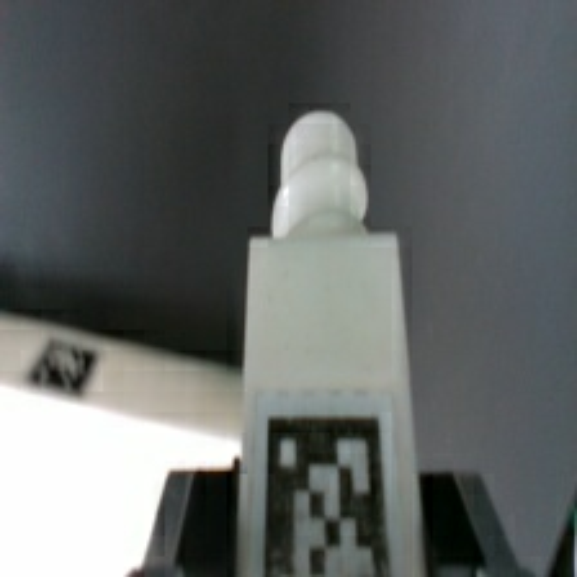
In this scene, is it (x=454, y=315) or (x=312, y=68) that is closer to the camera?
(x=312, y=68)

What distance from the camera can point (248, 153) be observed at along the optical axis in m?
0.175

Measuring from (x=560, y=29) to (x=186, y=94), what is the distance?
0.157m

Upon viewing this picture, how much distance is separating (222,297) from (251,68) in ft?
0.193

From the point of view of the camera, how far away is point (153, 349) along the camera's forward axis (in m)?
0.189

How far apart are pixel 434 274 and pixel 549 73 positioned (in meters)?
0.067

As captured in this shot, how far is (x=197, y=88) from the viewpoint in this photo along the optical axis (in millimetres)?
169

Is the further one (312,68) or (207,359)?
(207,359)

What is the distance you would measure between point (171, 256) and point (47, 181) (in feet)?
0.176

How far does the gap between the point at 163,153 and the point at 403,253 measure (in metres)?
0.109

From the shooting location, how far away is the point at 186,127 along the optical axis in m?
0.172

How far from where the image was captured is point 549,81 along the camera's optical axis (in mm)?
175

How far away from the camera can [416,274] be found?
0.188 metres

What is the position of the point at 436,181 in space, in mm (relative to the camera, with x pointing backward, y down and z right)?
(-181, -25, 64)

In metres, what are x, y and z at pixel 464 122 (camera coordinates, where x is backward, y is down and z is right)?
(-0.177, -0.039, 0.075)

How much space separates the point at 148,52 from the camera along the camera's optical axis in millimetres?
166

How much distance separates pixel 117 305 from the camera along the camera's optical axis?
7.31 inches

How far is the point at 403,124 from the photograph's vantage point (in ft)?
0.576

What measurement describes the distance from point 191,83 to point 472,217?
0.128 meters

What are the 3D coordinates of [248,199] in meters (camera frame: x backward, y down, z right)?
(-0.179, -0.021, -0.019)
